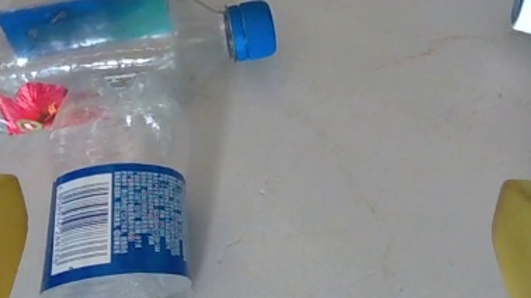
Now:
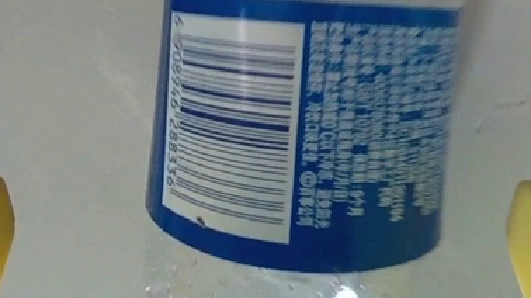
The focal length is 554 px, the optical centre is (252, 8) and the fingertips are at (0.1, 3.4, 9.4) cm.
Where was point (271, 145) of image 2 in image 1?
[100, 221]
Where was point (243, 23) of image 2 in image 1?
[86, 177]
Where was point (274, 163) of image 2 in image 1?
[102, 229]
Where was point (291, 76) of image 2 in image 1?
[107, 193]
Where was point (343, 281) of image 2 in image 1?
[134, 278]
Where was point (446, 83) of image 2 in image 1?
[174, 199]
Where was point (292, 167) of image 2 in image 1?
[110, 229]
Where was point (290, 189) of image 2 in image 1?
[109, 238]
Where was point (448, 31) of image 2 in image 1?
[173, 177]
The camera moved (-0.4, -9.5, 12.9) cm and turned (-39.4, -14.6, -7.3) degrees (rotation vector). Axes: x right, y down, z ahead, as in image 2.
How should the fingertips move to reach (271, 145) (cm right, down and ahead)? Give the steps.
Same point in image 1: (100, 221)
Lens distortion: small
With the camera's turn undone = (100, 221) rotated by (39.4, 14.6, 7.3) degrees = (251, -189)
Disparity in y = -189 − 145 = -334 px
Pixels from centre = -189 − 8 = -197 px
Depth = (focal length × move down − pixels from centre × move ahead) / disparity = (554 × (-9.5) − (-197) × 12.9) / (-334) = (-5263 − (-2541.3)) / (-334) = -2721.7 / (-334) = 8.1 cm
Right of the camera = (x − centre x) × depth / focal length = (271 − 252) × 8.1 / 554 = 0.3 cm
Down from the camera = (y − centre y) × depth / focal length = (145 − 8) × 8.1 / 554 = 2.0 cm
From the fingertips = (right, down, depth) − fingertips = (0.3, 2.0, 8.1) − (0.1, 3.4, 9.4) = (0.2, -1.4, -1.3) cm
Between the fingers? maybe
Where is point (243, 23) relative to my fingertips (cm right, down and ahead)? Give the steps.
Same point in image 1: (86, 177)
Lens distortion: small
With the camera's turn undone = (86, 177) rotated by (39.4, 14.6, 7.3) degrees = (239, -235)
Disparity in y = -235 − 23 = -258 px
Pixels from centre = -235 − 8 = -243 px
Depth = (focal length × move down − pixels from centre × move ahead) / disparity = (554 × (-9.5) − (-243) × 12.9) / (-258) = (-5263 − (-3134.7)) / (-258) = -2128.3 / (-258) = 8.2 cm
Right of the camera = (x − centre x) × depth / focal length = (243 − 252) × 8.2 / 554 = -0.1 cm
Down from the camera = (y − centre y) × depth / focal length = (23 − 8) × 8.2 / 554 = 0.2 cm
From the fingertips = (right, down, depth) − fingertips = (-0.1, 0.2, 8.2) − (0.1, 3.4, 9.4) = (-0.2, -3.2, -1.2) cm
Between the fingers? no
